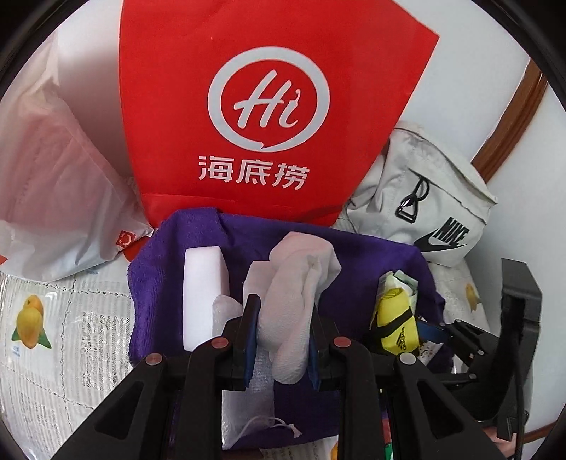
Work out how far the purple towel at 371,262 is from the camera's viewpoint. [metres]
Approximately 0.268 m
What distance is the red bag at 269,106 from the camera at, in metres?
Approximately 0.128 m
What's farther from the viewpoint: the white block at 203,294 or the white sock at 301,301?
The white block
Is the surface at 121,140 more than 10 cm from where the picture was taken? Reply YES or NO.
YES
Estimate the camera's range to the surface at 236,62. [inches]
Approximately 3.8 in
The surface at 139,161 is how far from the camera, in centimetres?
Approximately 15.0 cm
